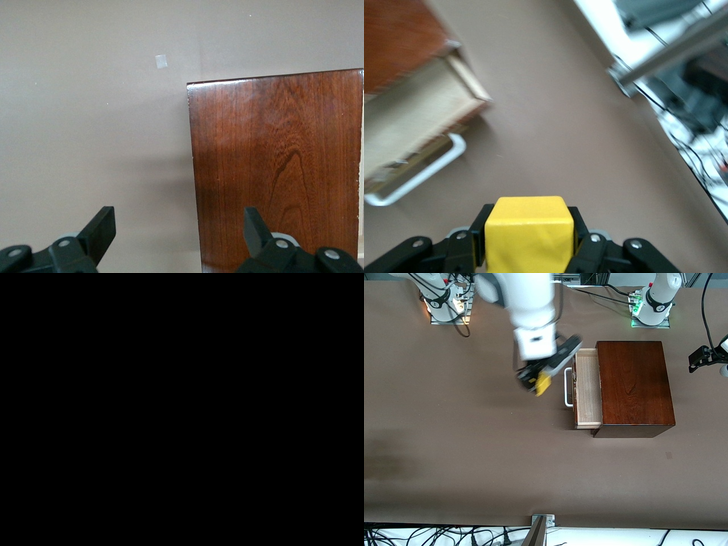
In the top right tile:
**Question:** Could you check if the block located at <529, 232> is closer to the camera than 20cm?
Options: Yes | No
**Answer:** Yes

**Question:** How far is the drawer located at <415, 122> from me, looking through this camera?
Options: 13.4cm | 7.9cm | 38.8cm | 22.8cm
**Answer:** 38.8cm

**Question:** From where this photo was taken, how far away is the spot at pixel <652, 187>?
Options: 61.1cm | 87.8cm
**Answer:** 61.1cm

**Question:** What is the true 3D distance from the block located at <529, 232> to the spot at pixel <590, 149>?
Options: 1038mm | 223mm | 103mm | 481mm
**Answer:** 481mm

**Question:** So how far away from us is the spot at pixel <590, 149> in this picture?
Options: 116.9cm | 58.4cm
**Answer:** 58.4cm

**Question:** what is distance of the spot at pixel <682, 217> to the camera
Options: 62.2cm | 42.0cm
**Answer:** 62.2cm

